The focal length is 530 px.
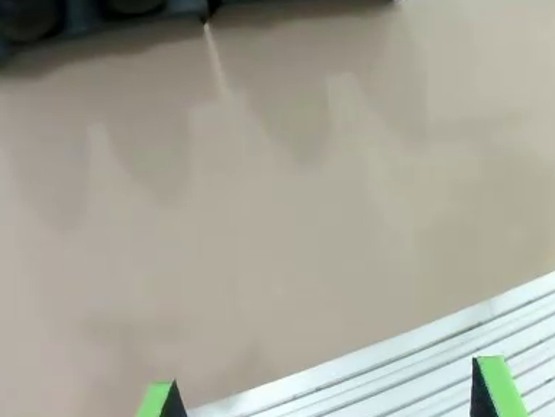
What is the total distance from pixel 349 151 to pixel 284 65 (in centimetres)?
11.0

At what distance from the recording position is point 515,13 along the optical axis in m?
0.606

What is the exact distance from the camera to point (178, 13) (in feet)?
1.478

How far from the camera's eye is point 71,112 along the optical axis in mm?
471

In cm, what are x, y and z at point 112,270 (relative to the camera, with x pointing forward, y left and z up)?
(45.0, 14.7, -5.3)

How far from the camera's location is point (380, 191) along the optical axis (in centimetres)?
51.4

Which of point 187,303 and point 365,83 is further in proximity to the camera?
point 365,83

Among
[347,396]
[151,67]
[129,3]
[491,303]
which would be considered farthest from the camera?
[491,303]

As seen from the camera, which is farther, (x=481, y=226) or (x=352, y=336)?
(x=481, y=226)

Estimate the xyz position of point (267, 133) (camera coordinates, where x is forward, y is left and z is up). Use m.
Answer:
(0.504, 0.010, 0.072)

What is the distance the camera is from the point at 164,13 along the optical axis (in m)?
0.445

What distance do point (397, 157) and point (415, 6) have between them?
7.64 inches

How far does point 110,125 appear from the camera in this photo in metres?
0.476

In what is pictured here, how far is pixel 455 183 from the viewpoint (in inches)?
21.03

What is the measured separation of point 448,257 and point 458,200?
6.2cm

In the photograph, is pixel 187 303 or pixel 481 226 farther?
pixel 481 226

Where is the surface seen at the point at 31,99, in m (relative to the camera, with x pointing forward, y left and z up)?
(0.465, 0.239, 0.107)

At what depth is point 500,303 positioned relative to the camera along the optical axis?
2.184 ft

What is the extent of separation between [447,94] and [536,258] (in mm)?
210

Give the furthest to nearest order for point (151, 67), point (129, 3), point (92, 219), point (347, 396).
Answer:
point (347, 396)
point (151, 67)
point (92, 219)
point (129, 3)

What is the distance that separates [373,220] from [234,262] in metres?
0.141

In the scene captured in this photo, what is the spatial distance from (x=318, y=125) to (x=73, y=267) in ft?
0.881

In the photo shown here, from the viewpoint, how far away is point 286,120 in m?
0.510
